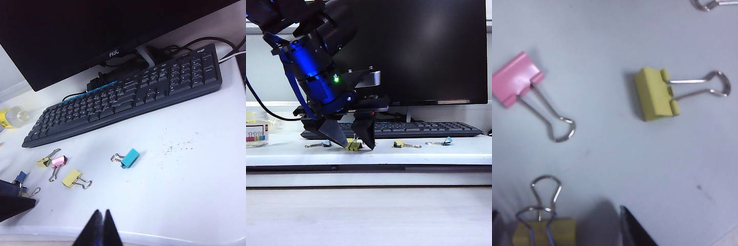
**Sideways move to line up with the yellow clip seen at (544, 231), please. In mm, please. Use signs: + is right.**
-7

